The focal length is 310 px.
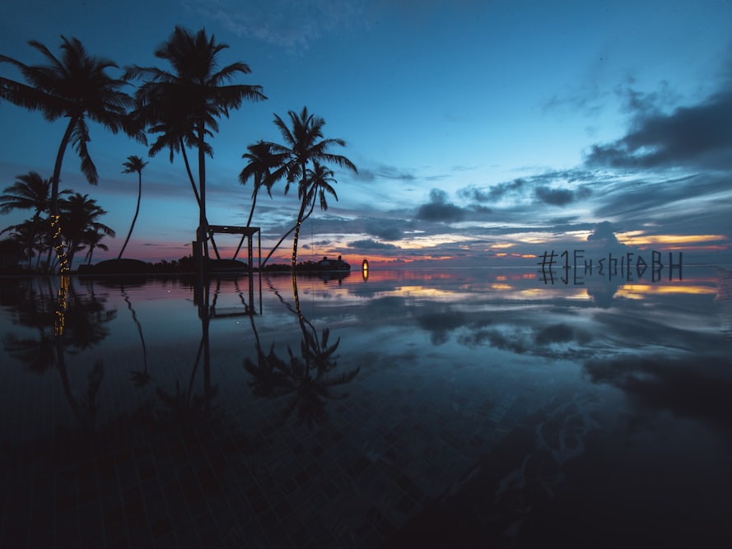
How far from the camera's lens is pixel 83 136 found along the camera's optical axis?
16.4m

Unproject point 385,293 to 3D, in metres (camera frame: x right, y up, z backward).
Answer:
(0.77, -0.76, -12.05)

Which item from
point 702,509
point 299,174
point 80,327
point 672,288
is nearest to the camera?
point 702,509

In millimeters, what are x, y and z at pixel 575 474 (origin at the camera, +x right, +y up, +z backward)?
(1203, -1150, -1770)

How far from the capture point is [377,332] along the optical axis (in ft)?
17.1

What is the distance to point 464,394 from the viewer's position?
2796 millimetres

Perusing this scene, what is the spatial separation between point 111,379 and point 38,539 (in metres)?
2.05

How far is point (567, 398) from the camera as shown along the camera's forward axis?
8.88 feet

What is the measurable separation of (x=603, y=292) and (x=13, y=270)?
46.7 metres

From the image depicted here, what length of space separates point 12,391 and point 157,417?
64.5 inches

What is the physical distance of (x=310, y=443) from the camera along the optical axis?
2.11m

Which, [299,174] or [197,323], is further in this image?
[299,174]

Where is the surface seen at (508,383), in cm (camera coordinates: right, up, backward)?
(141, -109, -307)

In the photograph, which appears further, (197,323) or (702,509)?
(197,323)

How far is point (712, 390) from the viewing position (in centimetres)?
282

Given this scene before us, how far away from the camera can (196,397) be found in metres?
2.72

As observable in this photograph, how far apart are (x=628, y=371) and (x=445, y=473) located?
278 centimetres

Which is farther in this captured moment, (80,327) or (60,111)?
(60,111)

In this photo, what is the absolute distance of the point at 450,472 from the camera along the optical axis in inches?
72.4

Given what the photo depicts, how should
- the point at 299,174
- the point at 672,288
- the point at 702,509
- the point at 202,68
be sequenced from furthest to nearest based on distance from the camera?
the point at 299,174 > the point at 202,68 > the point at 672,288 > the point at 702,509

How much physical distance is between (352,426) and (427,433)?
0.55m

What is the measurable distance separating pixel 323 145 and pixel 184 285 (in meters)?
13.6

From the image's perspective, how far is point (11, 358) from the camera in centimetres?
372
